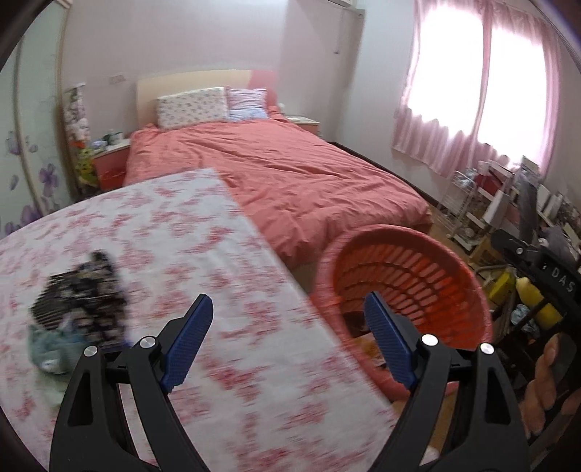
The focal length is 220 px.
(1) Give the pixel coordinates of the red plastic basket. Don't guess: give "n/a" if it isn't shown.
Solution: (x=435, y=261)
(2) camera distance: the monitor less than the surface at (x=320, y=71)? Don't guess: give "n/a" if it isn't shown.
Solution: n/a
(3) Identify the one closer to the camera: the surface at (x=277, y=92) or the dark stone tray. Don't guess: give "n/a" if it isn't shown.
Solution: n/a
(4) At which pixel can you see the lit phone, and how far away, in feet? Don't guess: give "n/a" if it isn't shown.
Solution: n/a
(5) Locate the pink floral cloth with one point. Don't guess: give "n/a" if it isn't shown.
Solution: (x=182, y=254)
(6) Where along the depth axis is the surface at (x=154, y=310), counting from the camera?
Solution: 0.6 feet
